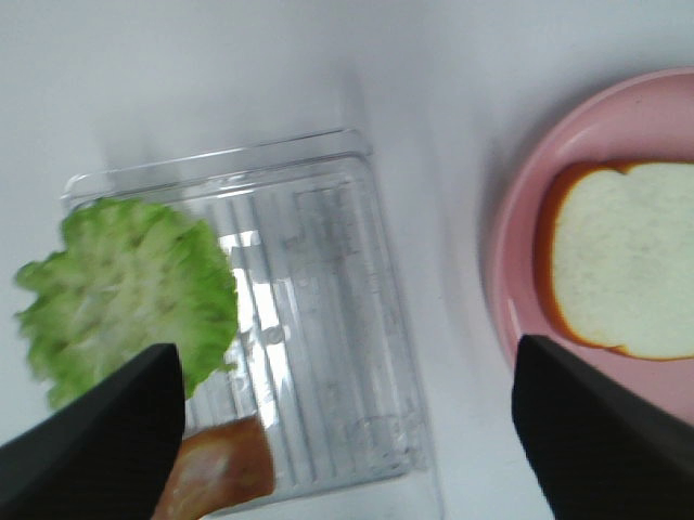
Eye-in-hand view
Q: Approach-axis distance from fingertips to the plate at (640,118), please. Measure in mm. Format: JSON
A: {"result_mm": 178}
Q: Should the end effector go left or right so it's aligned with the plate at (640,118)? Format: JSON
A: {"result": "right"}
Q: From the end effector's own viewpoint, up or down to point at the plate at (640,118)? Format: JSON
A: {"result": "up"}
